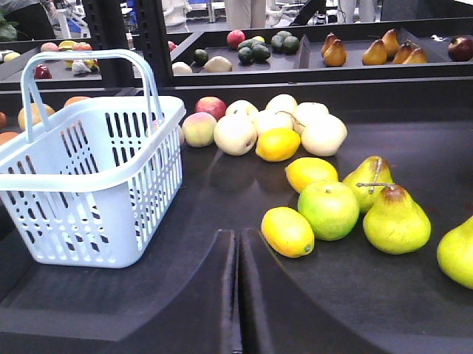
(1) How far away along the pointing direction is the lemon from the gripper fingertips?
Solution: around 29.3 centimeters
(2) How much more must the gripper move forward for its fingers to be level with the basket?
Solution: around 28.4 centimeters
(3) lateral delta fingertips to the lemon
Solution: 6.7 centimeters right
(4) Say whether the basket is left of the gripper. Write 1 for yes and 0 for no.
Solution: 1
